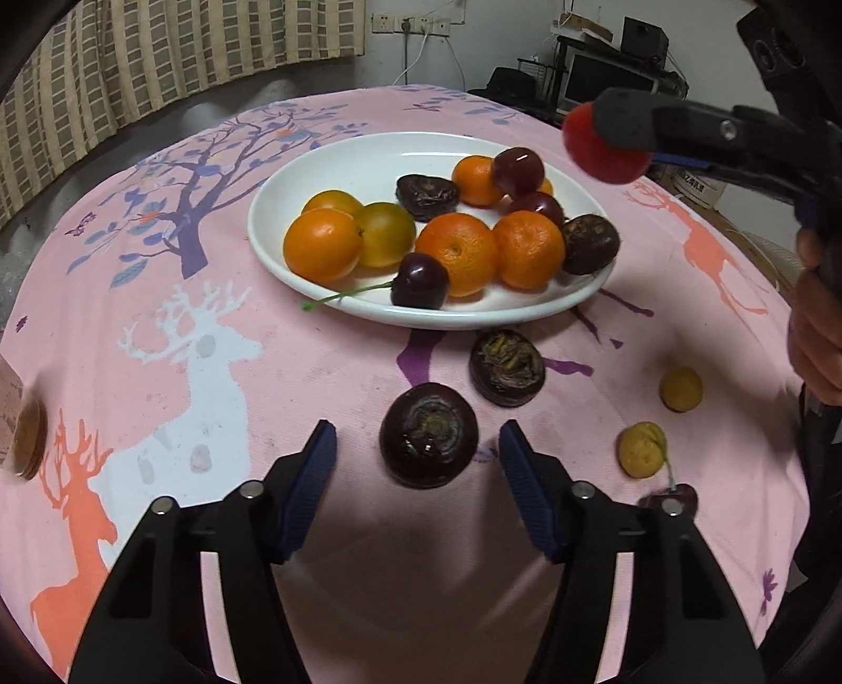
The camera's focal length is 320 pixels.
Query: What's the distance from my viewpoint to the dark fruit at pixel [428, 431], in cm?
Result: 11.0 centimeters
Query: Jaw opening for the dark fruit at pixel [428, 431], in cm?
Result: 3.9 centimeters
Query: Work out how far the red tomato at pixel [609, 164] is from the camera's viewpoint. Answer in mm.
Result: 72 millimeters
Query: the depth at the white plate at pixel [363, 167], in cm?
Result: 25.9 centimeters
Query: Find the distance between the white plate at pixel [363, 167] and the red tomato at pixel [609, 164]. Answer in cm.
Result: 24.0 centimeters
